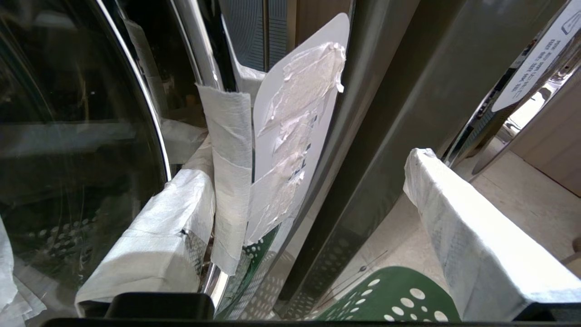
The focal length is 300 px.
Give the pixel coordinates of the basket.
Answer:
(399, 300)

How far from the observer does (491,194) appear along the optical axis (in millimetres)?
1063
